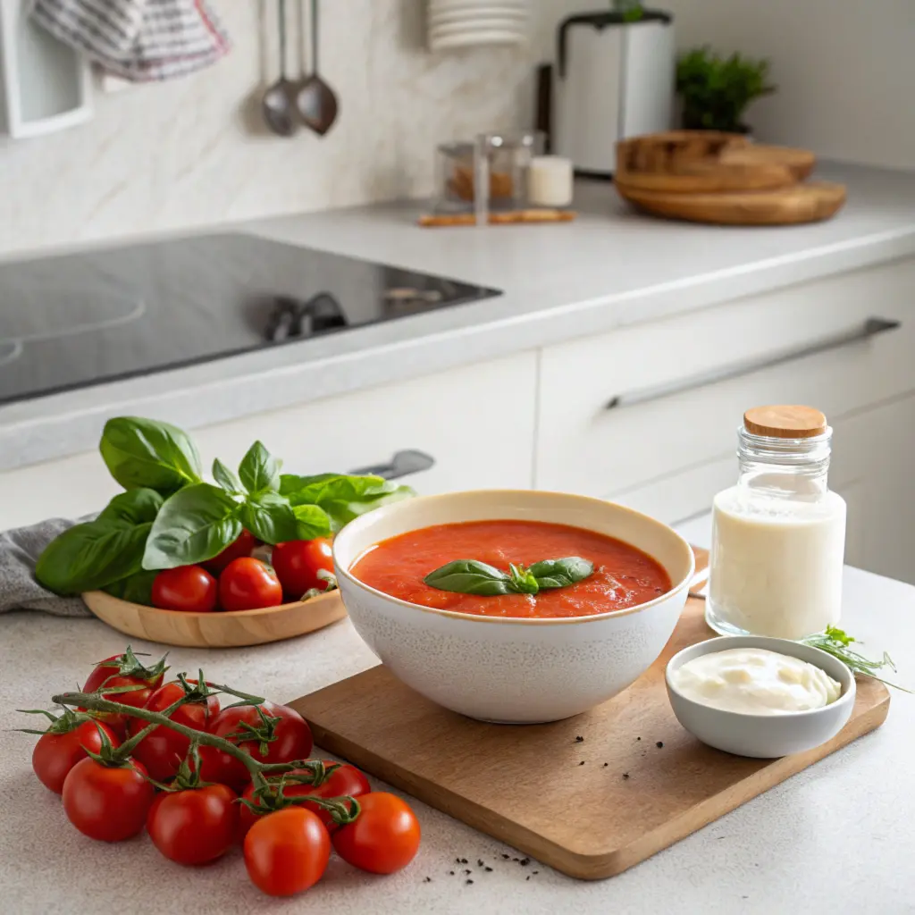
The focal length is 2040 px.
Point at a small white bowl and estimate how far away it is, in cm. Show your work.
Location: (508, 643)
Opposite edges: (344, 602), (676, 621)
Size in pixels = √((676 - 344)² + (621 - 602)²) = 333 px
Physical size ≈ 17.9 cm
Depth = focal length · physical size / size in pixels = 2040 · 17.9 / 333 = 109.7 cm
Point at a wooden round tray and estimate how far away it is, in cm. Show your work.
Location: (216, 620)
Opposite edges: (96, 615), (340, 618)
Size in pixels = √((340 - 96)² + (618 - 615)²) = 244 px
Physical size ≈ 15.1 cm
Depth = focal length · physical size / size in pixels = 2040 · 15.1 / 244 = 126.2 cm
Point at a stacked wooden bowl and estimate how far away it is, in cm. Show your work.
Location: (722, 180)
Opposite edges: (617, 166), (844, 196)
Size in pixels = √((844 - 617)² + (196 - 166)²) = 229 px
Physical size ≈ 27.1 cm
Depth = focal length · physical size / size in pixels = 2040 · 27.1 / 229 = 241.4 cm
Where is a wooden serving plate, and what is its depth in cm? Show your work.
Location: (565, 762)
Opposite edges: (317, 744), (876, 726)
Size in pixels = √((876 - 317)² + (744 - 726)²) = 559 px
Physical size ≈ 30.1 cm
Depth = focal length · physical size / size in pixels = 2040 · 30.1 / 559 = 109.8 cm
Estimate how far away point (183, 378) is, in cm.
168.9
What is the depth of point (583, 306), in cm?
195.4
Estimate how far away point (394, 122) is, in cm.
261.3
